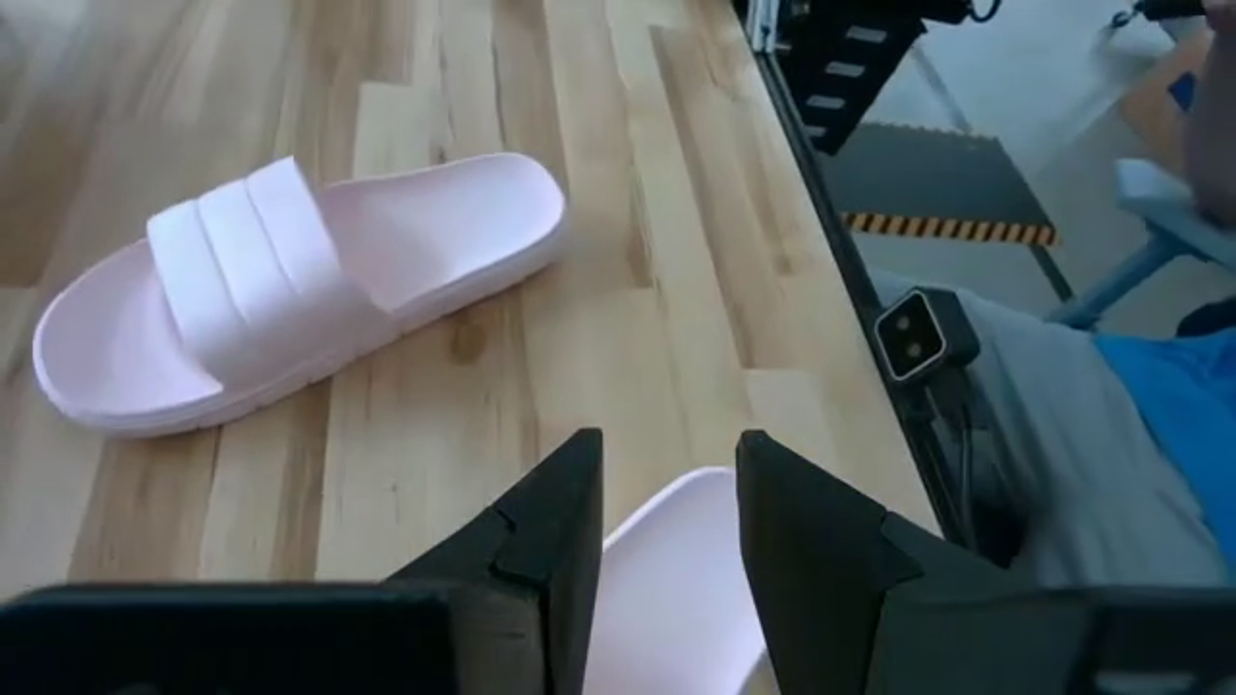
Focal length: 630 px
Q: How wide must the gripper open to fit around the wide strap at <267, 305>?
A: about 2.8 in
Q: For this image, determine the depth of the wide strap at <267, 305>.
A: about 10.4 in
